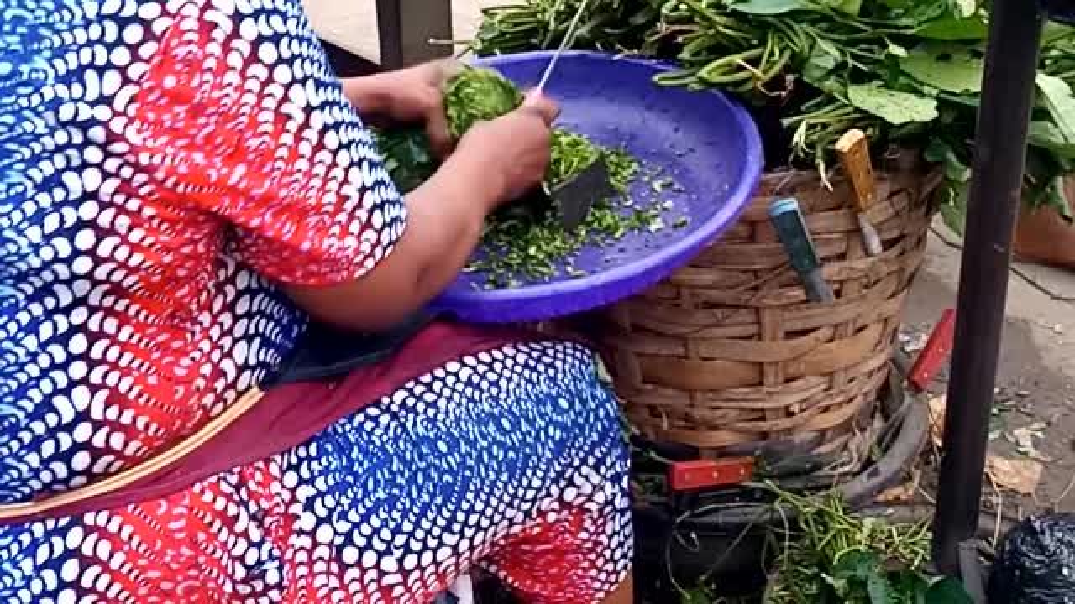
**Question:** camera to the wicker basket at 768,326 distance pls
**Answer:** 285.9 centimeters

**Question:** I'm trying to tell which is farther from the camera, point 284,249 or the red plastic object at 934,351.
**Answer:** the red plastic object at 934,351

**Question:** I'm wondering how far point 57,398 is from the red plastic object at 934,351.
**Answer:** 133.2 centimeters

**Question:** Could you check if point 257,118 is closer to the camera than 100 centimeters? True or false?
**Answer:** false

